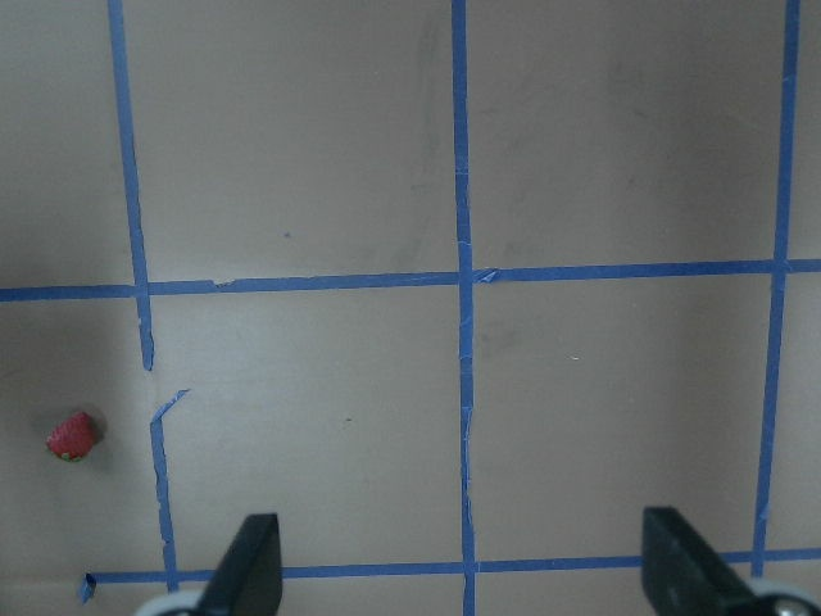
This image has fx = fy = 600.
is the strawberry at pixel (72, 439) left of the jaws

Yes.

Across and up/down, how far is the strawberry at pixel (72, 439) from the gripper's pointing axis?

The in-plane displacement from the gripper axis to the strawberry at pixel (72, 439) amounts to 0.268m to the left and 0.068m down.

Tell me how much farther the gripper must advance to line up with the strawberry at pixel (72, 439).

The fingertips would come level with the strawberry at pixel (72, 439) after a forward move of 0.274m.

